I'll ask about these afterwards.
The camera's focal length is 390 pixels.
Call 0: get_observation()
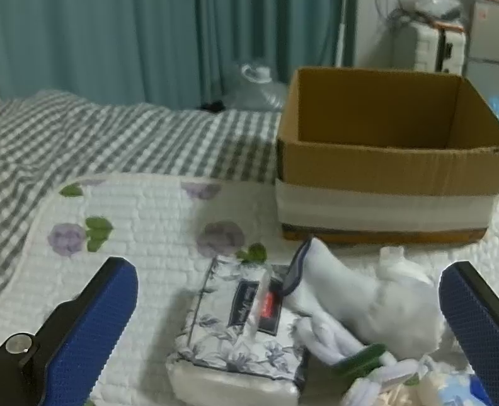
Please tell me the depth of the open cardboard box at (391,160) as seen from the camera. 0.300 metres
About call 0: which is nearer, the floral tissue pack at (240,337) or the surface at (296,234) The floral tissue pack at (240,337)
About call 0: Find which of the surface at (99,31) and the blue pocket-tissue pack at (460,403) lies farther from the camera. The surface at (99,31)
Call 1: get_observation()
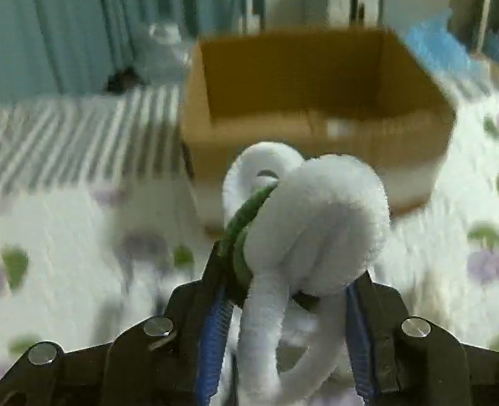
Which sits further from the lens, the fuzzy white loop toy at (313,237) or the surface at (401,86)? The surface at (401,86)
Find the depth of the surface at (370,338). 0.079 metres
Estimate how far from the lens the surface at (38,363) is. 0.069 metres
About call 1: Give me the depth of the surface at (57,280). 0.315 metres
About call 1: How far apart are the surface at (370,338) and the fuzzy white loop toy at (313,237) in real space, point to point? 0.026 metres
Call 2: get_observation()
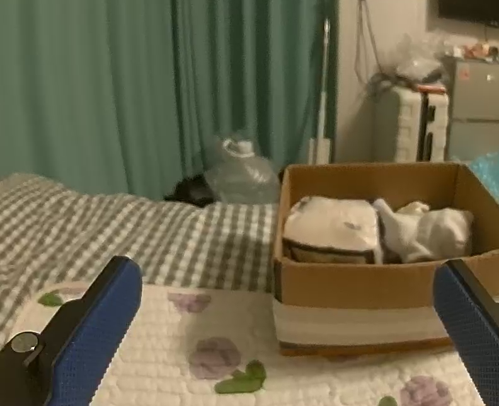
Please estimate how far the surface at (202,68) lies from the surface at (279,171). 0.753 metres
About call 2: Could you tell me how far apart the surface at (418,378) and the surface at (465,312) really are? 0.256 metres
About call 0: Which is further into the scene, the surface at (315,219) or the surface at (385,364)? The surface at (315,219)
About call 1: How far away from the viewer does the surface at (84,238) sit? 0.340 metres
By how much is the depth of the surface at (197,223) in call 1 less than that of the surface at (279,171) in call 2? 1.962 metres
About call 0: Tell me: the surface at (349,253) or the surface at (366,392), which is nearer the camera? The surface at (366,392)
